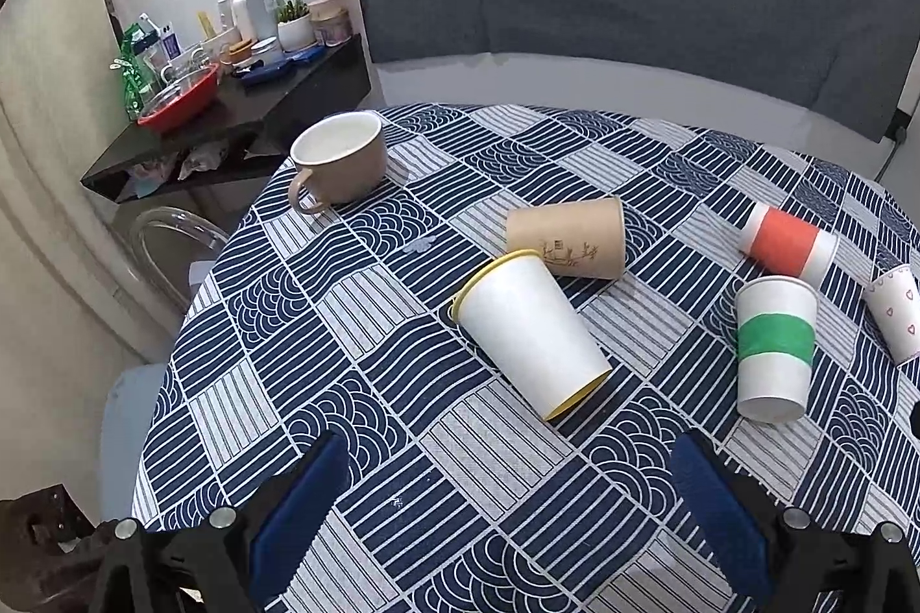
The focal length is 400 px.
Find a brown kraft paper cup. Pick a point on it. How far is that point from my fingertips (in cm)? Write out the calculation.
Where the fingertips would meet: at (505, 426), depth ≈ 13.1 cm
Brown kraft paper cup: at (568, 237), depth ≈ 27.9 cm
Forward = object depth - fingertip depth = 27.9 - 13.1 = 14.8 cm
Right of the fingertips ≈ 4.4 cm
Down from the fingertips ≈ -9.5 cm
Distance = sqrt(forward^2 + right^2 + down^2) = sqrt(14.8^2 + 4.4^2 + (-9.5)^2) = 18.1 cm
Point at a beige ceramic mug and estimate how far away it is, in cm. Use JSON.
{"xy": [340, 159], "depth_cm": 32.1}
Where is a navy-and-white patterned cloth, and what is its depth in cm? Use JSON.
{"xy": [392, 523], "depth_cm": 21.7}
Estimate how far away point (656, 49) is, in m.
0.565
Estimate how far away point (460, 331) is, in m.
0.298
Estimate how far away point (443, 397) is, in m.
0.259
